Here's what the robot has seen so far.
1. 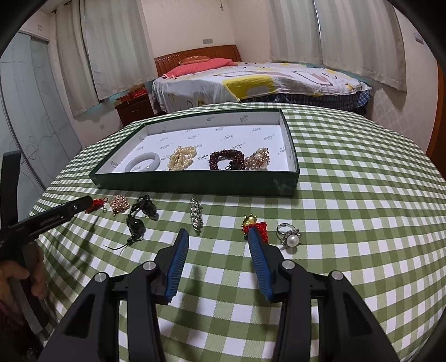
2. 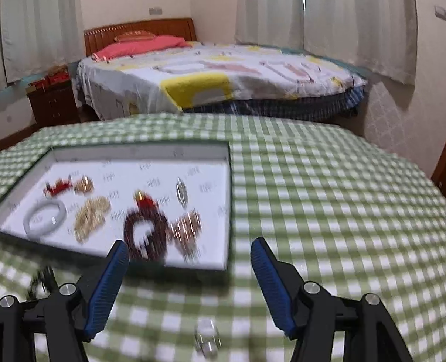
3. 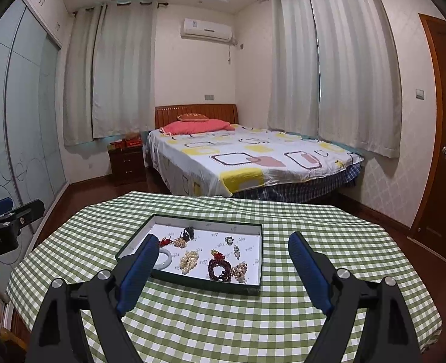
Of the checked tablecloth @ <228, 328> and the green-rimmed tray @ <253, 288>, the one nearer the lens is the checked tablecloth.
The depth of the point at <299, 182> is 97.3 centimeters.
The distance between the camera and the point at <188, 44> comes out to 230.5 centimeters.
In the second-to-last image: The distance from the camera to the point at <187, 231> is 21.0 centimeters.
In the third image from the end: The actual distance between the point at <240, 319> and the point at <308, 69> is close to 163.5 centimeters.
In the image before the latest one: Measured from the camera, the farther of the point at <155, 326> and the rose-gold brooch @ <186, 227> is the rose-gold brooch @ <186, 227>.
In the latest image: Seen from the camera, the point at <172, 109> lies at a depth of 250.4 centimeters.
